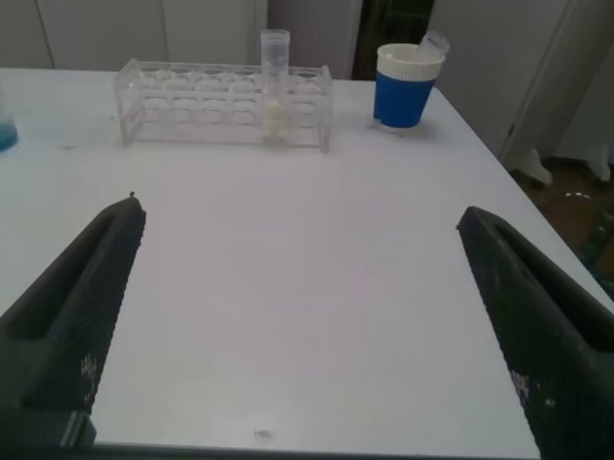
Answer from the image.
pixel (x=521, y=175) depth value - 185.1 cm
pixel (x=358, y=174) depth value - 45.5 cm
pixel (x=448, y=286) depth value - 33.7 cm
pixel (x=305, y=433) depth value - 23.7 cm
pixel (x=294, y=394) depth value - 25.5 cm
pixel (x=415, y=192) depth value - 43.7 cm
